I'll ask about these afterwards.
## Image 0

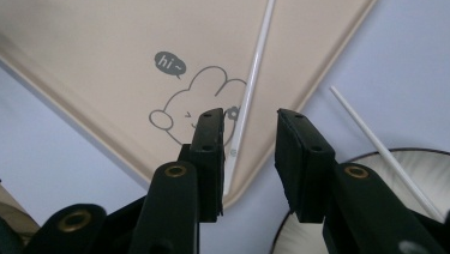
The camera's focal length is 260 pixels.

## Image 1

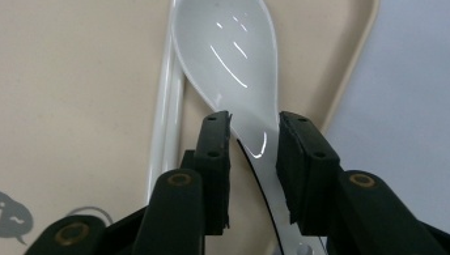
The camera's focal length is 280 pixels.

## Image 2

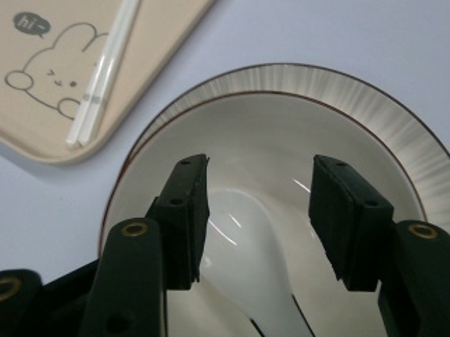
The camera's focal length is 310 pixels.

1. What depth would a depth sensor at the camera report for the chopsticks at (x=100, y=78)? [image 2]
roughly 212 millimeters
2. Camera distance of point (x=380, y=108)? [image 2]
roughly 174 millimeters
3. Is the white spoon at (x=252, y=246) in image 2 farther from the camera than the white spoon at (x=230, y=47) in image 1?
yes
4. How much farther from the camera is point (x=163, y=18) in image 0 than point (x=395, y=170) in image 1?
105 millimeters
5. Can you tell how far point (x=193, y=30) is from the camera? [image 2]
roughly 229 millimeters
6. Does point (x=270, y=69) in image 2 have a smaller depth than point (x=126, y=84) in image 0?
yes
